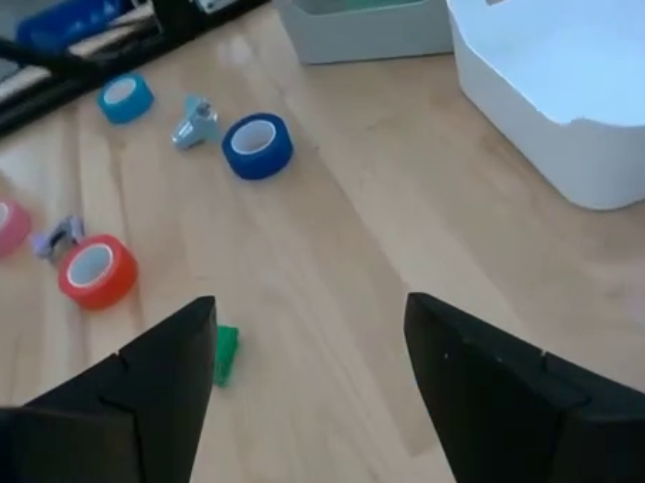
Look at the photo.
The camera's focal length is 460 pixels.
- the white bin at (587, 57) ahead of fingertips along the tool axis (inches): 11.7
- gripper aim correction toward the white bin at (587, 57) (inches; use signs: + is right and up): (+9.7, +2.3)
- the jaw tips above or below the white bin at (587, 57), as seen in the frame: below
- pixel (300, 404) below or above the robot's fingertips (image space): below
